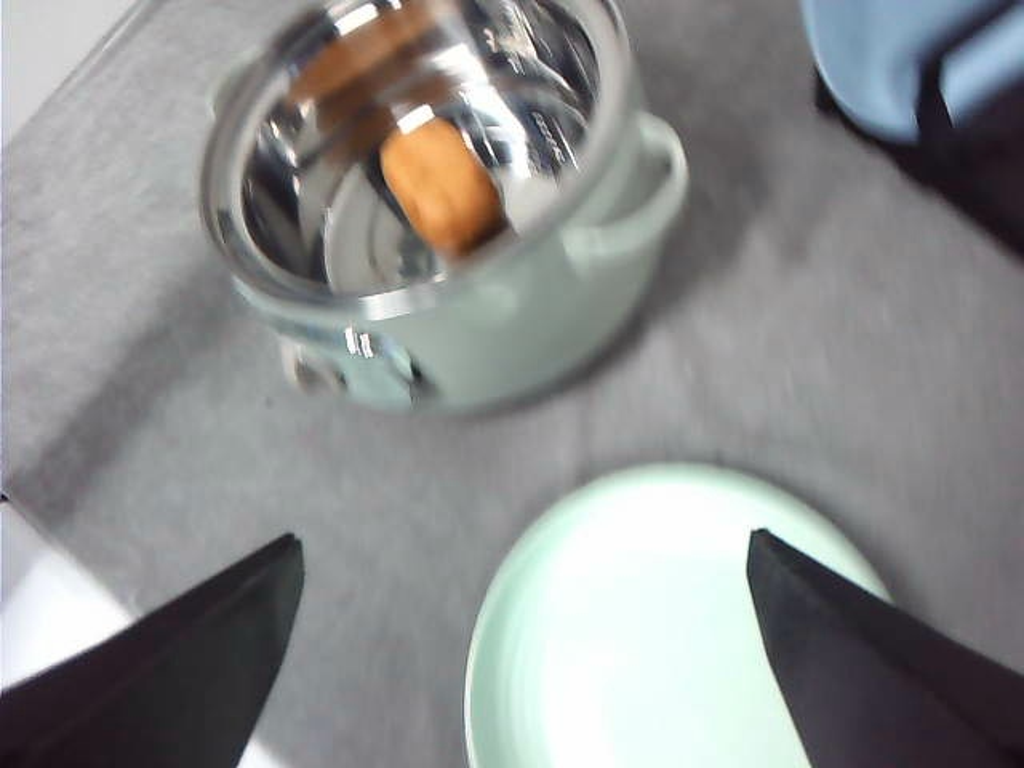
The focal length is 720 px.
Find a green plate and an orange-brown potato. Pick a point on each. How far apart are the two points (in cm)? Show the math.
Green plate: at (672, 640), depth ~ 34.8 cm
Orange-brown potato: at (444, 184), depth ~ 39.6 cm
Difference in the image plane ~ 25.9 cm
Depth difference = 39.6 - 34.8 = 4.8 cm
Distance = sqrt(difference in the image plane**2 + depth difference**2) = sqrt(25.9**2 + 4.8**2) = 26.3 cm
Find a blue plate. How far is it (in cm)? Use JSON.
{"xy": [906, 56], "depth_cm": 39.4}
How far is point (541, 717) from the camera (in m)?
0.351
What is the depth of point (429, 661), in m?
0.387
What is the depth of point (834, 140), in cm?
44.7
